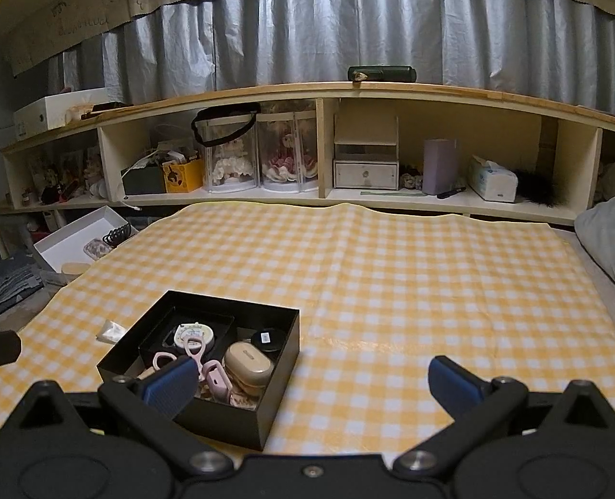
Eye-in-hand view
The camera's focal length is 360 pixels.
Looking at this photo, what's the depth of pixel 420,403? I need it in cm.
approximately 37.3cm
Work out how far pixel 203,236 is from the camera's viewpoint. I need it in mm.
approximately 772mm
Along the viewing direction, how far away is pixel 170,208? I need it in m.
approximately 1.022m
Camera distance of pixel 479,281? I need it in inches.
approximately 22.7in
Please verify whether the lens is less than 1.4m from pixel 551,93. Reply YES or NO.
YES
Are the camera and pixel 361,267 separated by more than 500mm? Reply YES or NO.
YES
